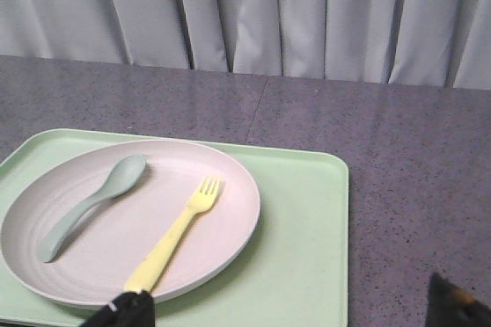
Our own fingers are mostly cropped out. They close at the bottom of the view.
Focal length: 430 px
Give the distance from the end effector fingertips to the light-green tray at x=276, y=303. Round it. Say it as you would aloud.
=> Twenty-four centimetres
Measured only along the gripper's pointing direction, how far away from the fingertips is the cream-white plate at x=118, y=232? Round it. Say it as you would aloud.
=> Twenty-eight centimetres
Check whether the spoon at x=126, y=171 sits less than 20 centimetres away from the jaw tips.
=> No
